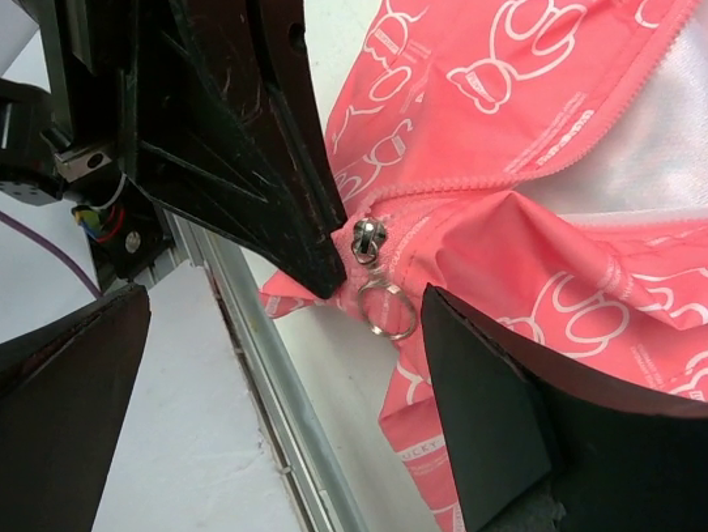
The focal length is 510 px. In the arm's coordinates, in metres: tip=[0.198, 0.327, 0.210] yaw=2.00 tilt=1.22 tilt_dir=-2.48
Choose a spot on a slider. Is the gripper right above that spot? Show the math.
Slider: at (369, 238)
Where the gripper would land: (338, 311)
Gap right in the picture ≈ 0.017 m
Gap up in the picture ≈ 0.022 m
Picture right, in the arm's axes = (cos(yaw), sin(yaw)) = (cos(2.00), sin(2.00)) = (-0.416, 0.909)
Picture up, in the arm's axes = (-sin(yaw), cos(yaw)) = (-0.909, -0.416)
Move = gap right × picture right + gap up × picture up = 0.017 × (-0.416, 0.909) + 0.022 × (-0.909, -0.416) = (-0.027, 0.006) m
Goal = tip + move = (0.198, 0.327) + (-0.027, 0.006) = (0.171, 0.333) m
Length of the move = √((-0.027)² + 0.006²) = 0.028 m
Lined up (within 0.02 m)? 0.028 ≥ 0.02, so no
